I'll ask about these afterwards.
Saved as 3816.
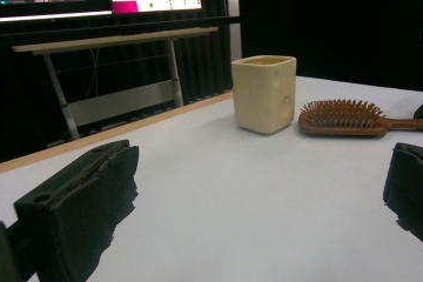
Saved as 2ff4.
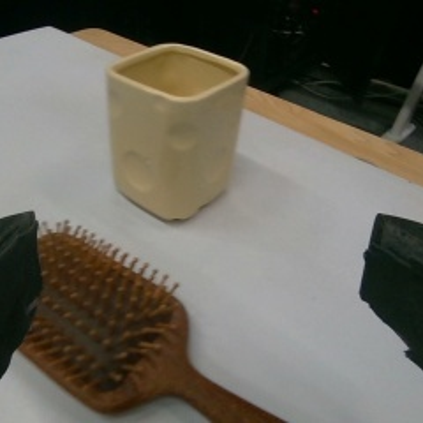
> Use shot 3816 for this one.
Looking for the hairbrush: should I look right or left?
Right
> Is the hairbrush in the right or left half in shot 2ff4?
Left
